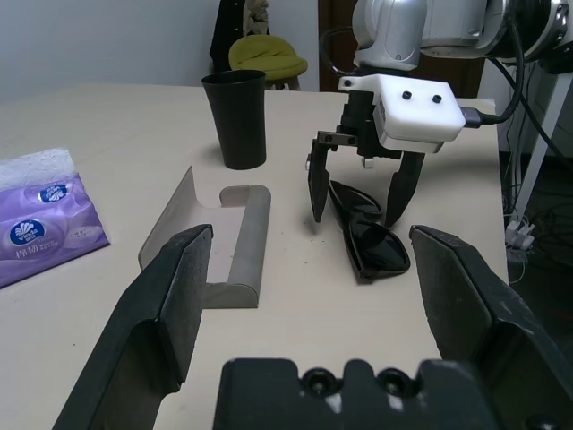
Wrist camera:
Prompt: How far are the yellow-green stool @ (x=267, y=60) and point (x=363, y=14) from each other? Answer in centimetres. Reply in plain English.
Response: Best guess: 167.2 centimetres.

Prompt: What's the camera's distance to point (x=402, y=40)? Answer in centimetres. Reply in plain English.
Response: I'd say 26.0 centimetres.

Prompt: What's the distance from my viewpoint to the yellow-green stool @ (x=267, y=60)? Answer in centimetres. Reply in plain English.
Response: Its depth is about 180.1 centimetres.

Prompt: Report the depth value at point (x=363, y=14). Answer in centimetres. Reply in plain English.
Response: 26.6 centimetres from the camera.

Prompt: is point (x=76, y=368) closer than 19 centimetres to the camera
Response: No

Prompt: Quick one: depth of point (x=222, y=56)? Answer in centimetres. Reply in plain English.
Response: About 222.0 centimetres from the camera.

Prompt: Calculate the distance from point (x=222, y=56) to point (x=393, y=193). Answer in centimetres. Reply in plain English.
Response: approx 220.8 centimetres

Prompt: How far into the scene is point (x=398, y=356), counting from the camera? Answer in centimetres. Reply in plain English.
Response: It's about 22.6 centimetres away.

